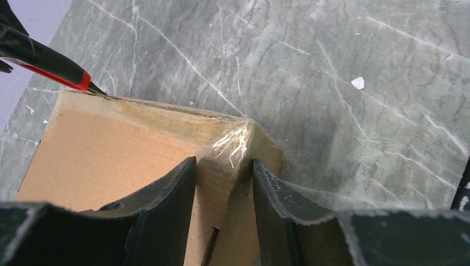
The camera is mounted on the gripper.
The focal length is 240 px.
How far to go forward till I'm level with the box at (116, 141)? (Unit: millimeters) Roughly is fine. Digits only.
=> 38
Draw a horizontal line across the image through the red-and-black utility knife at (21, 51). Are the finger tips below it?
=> yes
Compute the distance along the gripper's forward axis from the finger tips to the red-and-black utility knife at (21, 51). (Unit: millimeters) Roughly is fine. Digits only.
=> 56
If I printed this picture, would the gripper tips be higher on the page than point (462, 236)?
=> yes
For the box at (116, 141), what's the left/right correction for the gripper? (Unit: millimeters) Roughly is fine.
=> 91 to the left
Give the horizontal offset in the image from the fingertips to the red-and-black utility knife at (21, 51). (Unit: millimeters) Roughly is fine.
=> 131 to the left
